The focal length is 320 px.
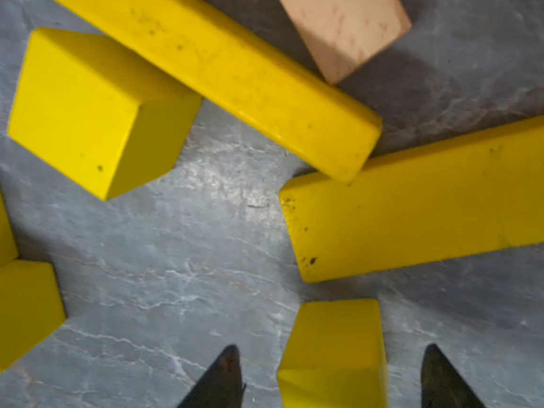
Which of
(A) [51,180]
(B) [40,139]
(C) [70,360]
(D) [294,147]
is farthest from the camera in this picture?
(C) [70,360]

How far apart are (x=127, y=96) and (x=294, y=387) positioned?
8.6cm

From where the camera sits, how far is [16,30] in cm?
12.1

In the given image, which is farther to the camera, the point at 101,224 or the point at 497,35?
the point at 101,224

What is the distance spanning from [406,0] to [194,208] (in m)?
0.09

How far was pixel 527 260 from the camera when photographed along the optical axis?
0.09m

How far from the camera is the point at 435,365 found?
0.09 metres

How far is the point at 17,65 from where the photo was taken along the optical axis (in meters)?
0.12

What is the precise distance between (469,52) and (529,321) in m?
0.09

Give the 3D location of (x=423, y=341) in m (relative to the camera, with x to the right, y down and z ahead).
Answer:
(0.056, 0.047, 0.112)

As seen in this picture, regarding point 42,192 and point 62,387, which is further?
point 62,387

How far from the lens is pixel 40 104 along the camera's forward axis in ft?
0.29

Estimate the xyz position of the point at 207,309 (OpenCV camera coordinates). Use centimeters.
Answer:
(-2.4, 3.9, 13.6)

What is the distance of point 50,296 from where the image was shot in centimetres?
15.2

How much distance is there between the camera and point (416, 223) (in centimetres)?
8.4

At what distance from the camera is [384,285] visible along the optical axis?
110 millimetres

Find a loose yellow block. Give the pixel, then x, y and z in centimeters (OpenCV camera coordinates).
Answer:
(333, 382), at (1.8, 4.7, 9.2)

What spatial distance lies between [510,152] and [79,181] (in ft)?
0.37
